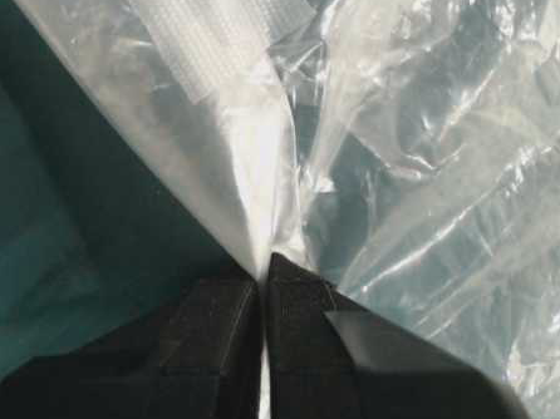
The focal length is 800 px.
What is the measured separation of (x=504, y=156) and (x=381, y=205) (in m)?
0.043

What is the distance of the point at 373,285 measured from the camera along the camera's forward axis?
18.8 centimetres

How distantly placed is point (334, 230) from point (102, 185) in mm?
54

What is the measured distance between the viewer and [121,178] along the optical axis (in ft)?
0.551

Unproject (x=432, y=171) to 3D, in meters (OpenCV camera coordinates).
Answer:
(0.037, -0.009, 0.196)

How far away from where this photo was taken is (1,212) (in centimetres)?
14.4

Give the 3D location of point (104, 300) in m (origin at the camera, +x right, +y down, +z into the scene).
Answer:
(-0.036, 0.019, 0.163)

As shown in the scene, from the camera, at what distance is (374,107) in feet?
0.628

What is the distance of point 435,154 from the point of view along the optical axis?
19.7 cm

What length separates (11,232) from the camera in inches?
5.72

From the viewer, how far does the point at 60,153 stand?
0.147m

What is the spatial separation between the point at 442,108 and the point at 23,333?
112 millimetres

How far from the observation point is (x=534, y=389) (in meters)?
0.225

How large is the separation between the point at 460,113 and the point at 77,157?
0.096 meters

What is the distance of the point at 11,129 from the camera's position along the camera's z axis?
5.59 inches

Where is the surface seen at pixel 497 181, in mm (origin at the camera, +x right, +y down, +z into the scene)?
(57, -7, 208)
